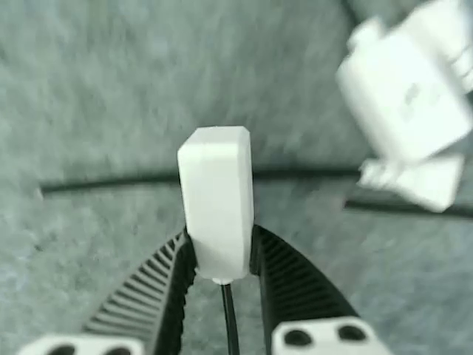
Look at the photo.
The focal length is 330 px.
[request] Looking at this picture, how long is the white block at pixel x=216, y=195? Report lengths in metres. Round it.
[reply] 0.06 m
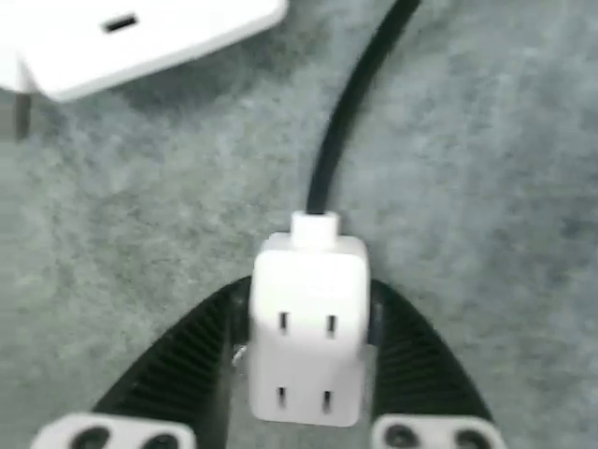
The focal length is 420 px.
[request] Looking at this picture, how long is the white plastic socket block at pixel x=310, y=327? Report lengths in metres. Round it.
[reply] 0.06 m
